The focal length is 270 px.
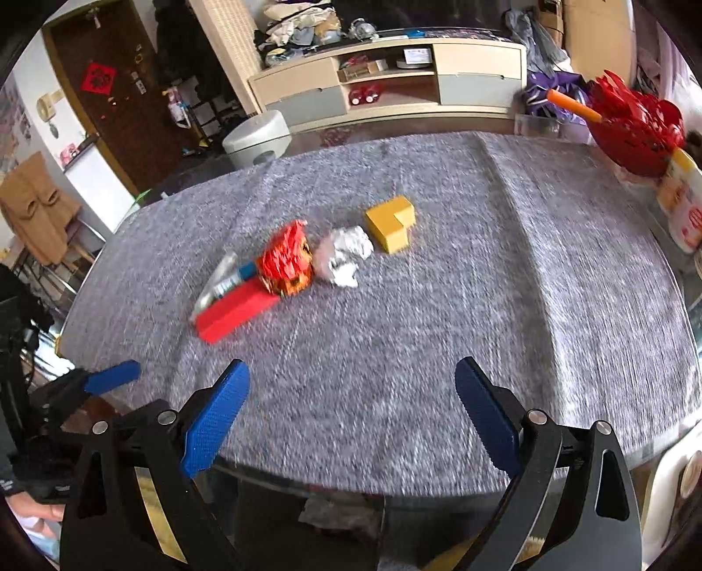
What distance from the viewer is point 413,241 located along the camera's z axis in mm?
224

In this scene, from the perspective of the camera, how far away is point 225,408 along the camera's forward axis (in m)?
0.09

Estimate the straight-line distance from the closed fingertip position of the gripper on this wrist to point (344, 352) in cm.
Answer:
5.4

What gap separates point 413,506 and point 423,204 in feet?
0.82

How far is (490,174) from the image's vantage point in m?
0.25

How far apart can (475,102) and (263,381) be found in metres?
1.51

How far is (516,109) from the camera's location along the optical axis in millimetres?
988

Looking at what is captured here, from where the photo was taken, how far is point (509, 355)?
0.15 metres

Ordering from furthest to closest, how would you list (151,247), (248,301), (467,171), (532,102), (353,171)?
(532,102) → (151,247) → (353,171) → (467,171) → (248,301)

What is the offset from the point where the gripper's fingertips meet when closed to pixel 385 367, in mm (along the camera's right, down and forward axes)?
(21, 14, 41)

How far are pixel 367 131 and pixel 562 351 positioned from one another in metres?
0.41

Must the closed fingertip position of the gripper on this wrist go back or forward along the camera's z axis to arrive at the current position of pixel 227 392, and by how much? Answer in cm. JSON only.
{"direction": "back", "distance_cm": 4.0}

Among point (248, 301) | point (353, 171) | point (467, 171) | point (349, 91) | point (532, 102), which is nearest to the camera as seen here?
point (248, 301)

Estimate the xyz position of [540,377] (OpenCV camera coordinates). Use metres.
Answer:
(0.120, 0.056, 0.134)

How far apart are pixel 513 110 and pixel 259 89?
54.63 inches

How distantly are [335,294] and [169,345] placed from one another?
18.1cm

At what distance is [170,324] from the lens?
9.55 inches

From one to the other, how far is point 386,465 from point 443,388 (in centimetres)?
5.9

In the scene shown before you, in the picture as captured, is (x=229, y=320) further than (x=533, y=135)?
No

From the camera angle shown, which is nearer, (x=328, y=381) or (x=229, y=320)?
(x=328, y=381)

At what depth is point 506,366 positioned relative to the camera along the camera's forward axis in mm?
148

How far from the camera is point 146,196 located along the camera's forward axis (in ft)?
1.81

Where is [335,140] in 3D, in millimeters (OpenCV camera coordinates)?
(-23, -231, 377)

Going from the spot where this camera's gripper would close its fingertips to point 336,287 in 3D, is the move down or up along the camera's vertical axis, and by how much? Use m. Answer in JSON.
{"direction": "up", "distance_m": 0.038}

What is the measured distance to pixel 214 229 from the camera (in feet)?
1.04

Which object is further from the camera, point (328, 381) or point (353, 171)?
point (353, 171)

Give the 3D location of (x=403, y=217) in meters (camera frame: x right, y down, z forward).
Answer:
(0.045, -0.061, 0.224)
